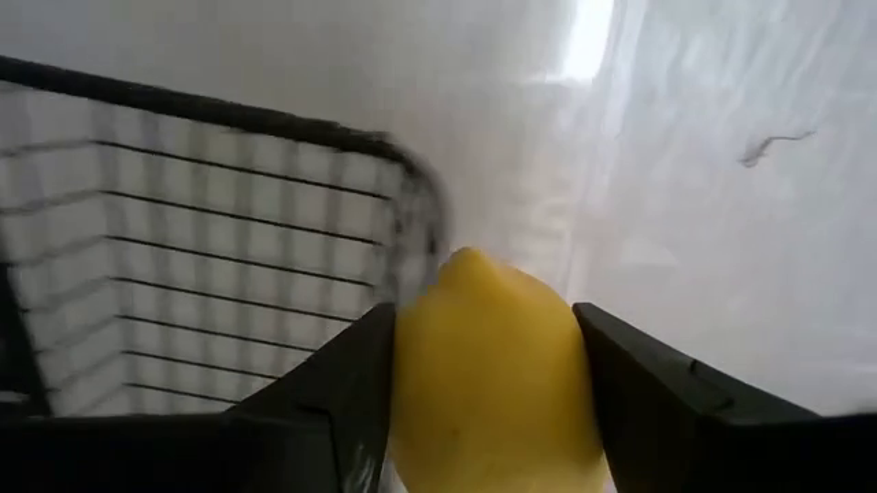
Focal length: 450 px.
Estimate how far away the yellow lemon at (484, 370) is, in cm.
9.2
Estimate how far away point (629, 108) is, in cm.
23.5
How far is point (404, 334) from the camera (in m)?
0.09
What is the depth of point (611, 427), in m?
0.09
